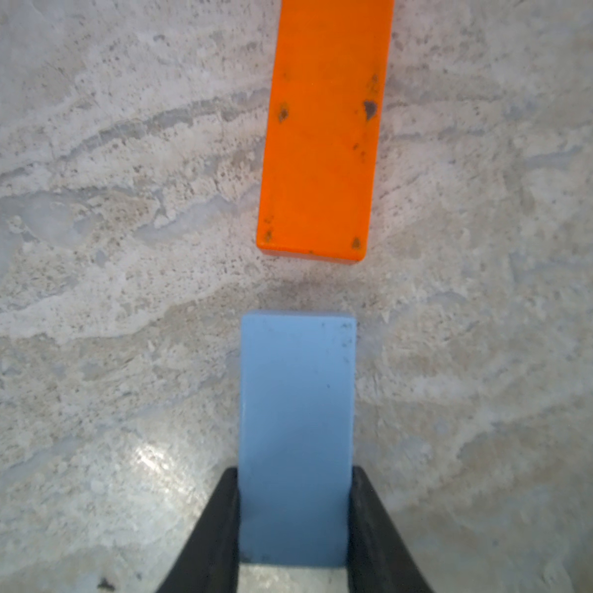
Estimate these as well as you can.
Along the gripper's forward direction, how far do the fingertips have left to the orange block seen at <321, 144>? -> 3.0 centimeters
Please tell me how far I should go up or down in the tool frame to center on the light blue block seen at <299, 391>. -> Up by 3.0 centimeters
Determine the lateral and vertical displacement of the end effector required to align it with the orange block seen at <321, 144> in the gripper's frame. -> Right by 0.5 centimeters / up by 8.2 centimeters
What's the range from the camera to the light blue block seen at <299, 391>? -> 8.4 centimeters
